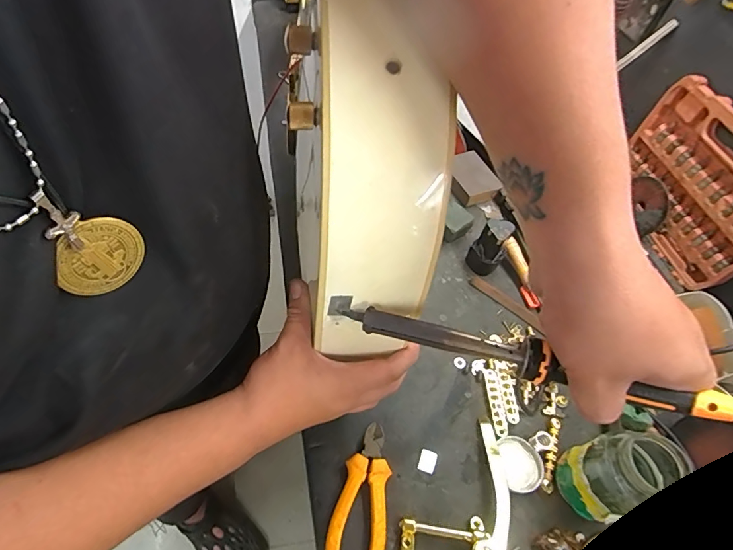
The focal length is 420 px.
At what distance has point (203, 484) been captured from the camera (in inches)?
12.09

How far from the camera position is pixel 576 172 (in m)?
0.220

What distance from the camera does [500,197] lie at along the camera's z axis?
2.422ft

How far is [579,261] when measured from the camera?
0.230 m

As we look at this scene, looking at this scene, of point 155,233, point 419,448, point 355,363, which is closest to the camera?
point 155,233

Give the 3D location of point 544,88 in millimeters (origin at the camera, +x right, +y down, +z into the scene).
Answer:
(86, -91, 215)

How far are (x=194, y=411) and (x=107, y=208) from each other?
0.623 feet

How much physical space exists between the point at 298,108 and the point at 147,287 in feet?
0.480

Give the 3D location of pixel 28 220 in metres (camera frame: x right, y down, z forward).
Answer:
(-0.138, -0.022, 0.158)

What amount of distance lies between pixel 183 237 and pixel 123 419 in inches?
5.96

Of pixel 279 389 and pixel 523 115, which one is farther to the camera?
pixel 279 389

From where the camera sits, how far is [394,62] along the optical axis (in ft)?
0.841

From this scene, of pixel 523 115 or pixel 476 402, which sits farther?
pixel 476 402

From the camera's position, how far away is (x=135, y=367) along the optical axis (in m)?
0.247

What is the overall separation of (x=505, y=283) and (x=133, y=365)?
1.791ft

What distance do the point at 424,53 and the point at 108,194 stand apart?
194 millimetres

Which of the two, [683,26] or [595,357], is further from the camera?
[683,26]

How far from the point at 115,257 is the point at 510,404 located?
485 millimetres

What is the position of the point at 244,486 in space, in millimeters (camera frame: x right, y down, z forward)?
(-333, 572, 1106)

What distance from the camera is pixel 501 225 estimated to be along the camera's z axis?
0.605 meters

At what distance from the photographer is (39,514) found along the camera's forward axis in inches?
9.27

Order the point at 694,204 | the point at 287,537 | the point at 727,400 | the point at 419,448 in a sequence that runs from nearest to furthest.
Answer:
the point at 727,400 → the point at 419,448 → the point at 694,204 → the point at 287,537

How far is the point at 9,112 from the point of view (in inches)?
5.49
